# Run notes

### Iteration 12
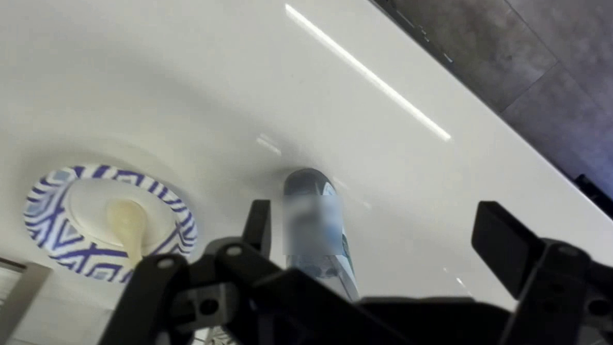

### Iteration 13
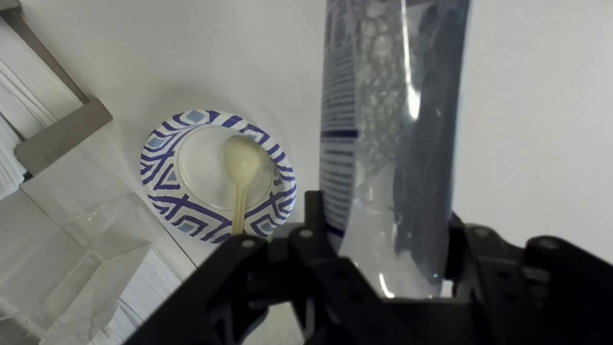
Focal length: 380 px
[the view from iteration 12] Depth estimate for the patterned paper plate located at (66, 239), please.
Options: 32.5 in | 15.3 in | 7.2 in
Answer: 15.3 in
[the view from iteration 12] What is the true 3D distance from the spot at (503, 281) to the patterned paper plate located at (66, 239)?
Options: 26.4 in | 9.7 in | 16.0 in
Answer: 16.0 in
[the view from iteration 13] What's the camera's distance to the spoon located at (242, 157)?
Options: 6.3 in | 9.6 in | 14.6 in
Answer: 14.6 in
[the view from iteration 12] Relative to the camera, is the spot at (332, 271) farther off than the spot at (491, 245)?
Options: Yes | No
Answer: Yes
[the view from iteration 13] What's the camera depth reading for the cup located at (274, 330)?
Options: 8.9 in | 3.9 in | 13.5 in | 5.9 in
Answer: 13.5 in
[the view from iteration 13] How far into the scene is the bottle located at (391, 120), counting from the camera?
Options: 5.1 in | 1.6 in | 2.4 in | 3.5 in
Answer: 5.1 in
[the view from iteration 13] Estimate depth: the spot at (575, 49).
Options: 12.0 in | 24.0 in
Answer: 12.0 in
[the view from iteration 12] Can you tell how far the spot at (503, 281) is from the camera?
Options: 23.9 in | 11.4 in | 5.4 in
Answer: 5.4 in
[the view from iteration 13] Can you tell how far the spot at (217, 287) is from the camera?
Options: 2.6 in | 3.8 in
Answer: 3.8 in
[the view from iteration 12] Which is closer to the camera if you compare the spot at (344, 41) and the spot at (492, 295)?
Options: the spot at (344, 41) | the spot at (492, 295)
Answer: the spot at (344, 41)
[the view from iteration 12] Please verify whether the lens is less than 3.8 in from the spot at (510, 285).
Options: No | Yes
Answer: No
